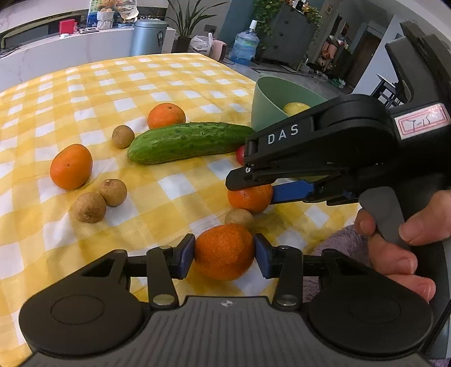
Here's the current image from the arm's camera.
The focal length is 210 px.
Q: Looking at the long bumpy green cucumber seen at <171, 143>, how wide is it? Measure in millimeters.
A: 38
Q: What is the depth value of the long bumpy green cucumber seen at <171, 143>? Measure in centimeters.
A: 20.8
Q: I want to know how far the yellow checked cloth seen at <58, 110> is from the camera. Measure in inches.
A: 8.8
